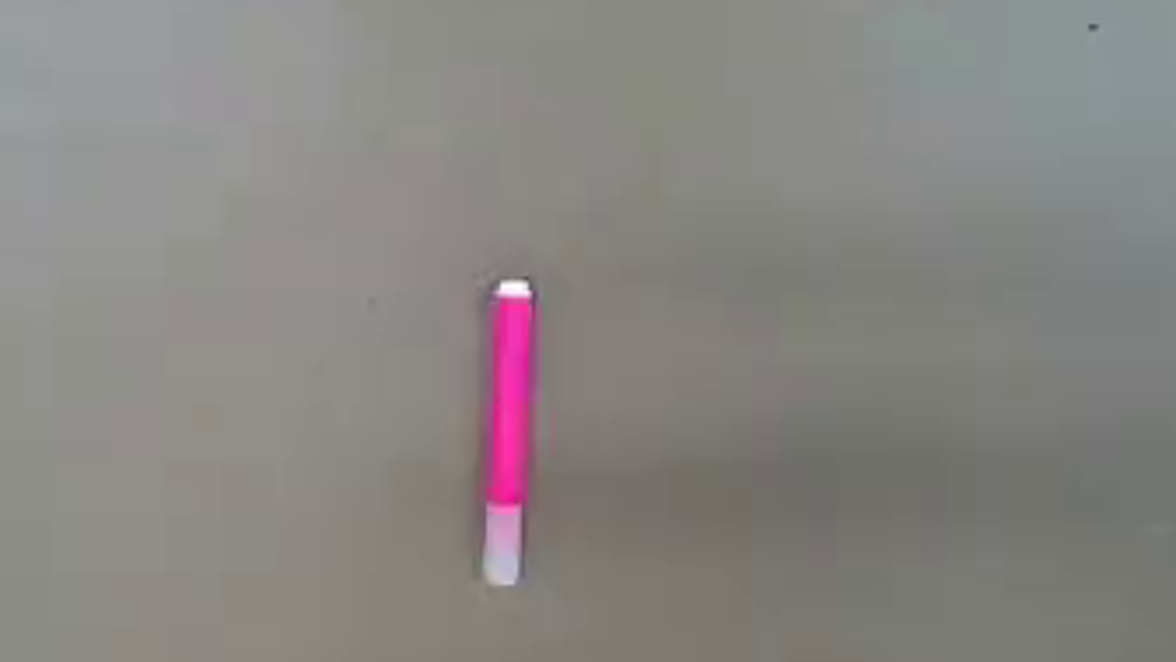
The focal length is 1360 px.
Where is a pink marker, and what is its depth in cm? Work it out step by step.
Pixel: (516, 299)
Edge pixels: (501, 586), (515, 282)
Size in pixels = sqrt((515 - 501)^2 + (586 - 282)^2) = 304 px
True size: about 13.3 cm
Depth = focal length * true size / size in pixels = 1360 * 13.3 / 304 = 59.5 cm
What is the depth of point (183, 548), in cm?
60.4
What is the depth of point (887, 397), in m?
0.590
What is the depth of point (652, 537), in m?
0.603
